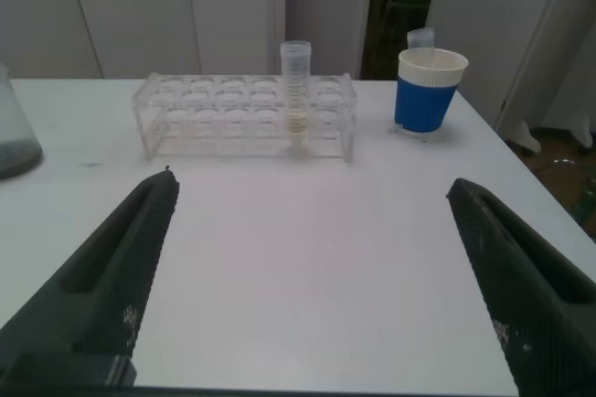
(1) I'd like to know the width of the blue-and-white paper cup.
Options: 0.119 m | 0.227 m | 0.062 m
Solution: 0.062 m
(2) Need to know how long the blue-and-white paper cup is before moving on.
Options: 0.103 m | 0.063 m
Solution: 0.103 m
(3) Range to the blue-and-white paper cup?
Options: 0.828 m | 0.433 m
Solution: 0.433 m
